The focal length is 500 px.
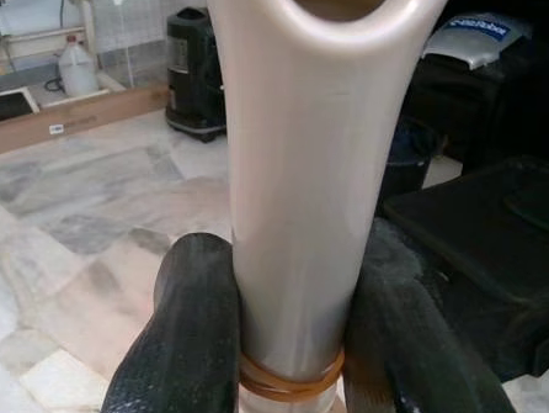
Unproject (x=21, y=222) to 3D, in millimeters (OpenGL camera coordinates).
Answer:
(-707, -44, -1376)

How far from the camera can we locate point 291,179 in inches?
2.62

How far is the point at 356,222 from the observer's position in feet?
0.240

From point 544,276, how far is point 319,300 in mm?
934

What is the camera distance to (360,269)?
0.083 metres

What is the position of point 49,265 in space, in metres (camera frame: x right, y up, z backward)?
(-0.562, -0.148, -1.230)

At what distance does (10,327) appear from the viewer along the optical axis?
42.01 inches

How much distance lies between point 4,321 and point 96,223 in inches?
14.70

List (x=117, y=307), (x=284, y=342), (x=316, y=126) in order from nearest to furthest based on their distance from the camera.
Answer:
(x=316, y=126), (x=284, y=342), (x=117, y=307)

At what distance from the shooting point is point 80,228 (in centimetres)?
135.5

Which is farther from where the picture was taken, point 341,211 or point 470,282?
point 470,282

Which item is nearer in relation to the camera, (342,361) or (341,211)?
(341,211)

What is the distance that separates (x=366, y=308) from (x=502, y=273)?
0.899 m

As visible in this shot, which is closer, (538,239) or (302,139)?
(302,139)

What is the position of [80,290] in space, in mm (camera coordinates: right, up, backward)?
(-457, -198, -1161)

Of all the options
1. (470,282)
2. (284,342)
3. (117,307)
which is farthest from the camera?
(117,307)

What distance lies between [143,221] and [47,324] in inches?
15.93

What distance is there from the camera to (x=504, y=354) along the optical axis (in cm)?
92.4

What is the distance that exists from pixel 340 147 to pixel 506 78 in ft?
3.944

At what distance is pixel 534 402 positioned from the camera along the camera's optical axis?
0.947 metres

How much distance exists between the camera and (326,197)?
0.223 feet

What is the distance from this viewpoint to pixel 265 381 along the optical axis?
0.296 ft
